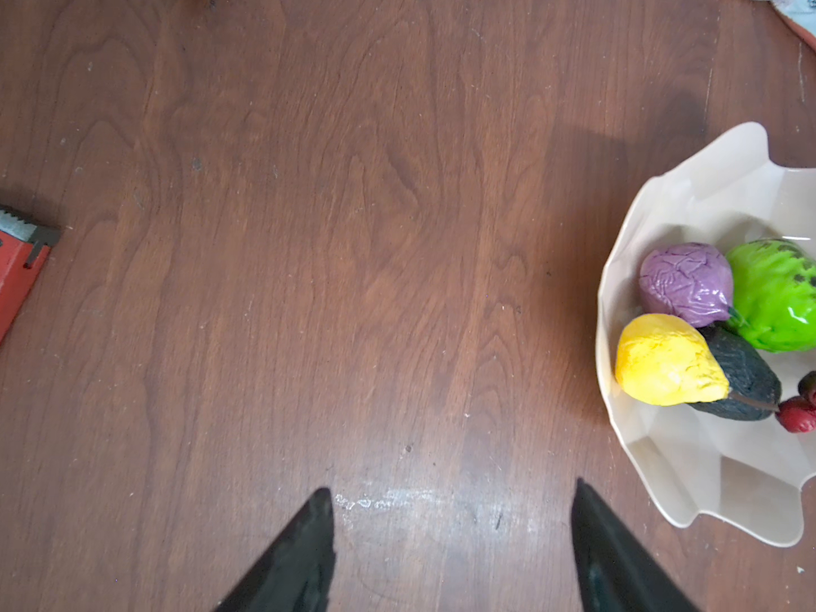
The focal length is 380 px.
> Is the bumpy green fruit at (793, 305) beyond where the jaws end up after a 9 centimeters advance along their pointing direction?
yes
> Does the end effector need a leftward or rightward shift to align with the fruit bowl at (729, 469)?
right
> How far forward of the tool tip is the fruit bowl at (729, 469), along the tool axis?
about 12.4 centimeters
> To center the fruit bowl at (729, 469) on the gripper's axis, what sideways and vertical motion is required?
19.7 centimeters to the right, 14.8 centimeters down
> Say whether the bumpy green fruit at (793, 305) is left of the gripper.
no
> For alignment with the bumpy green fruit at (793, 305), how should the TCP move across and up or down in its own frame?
21.5 centimeters to the right, 3.4 centimeters down
